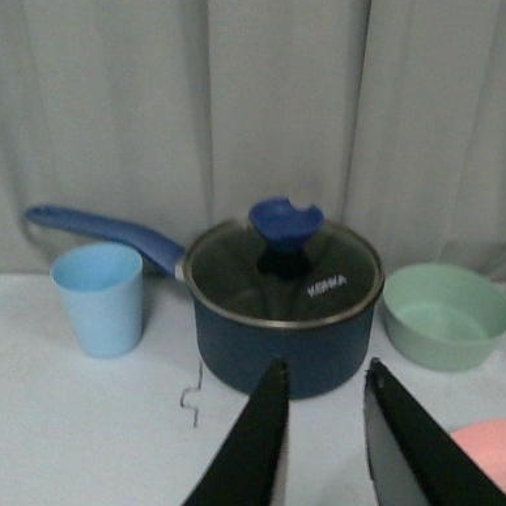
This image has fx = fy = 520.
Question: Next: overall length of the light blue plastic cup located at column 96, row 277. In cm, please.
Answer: 10.2

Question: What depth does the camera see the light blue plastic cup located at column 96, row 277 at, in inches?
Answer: 18.6

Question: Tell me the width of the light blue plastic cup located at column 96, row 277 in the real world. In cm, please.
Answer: 6.5

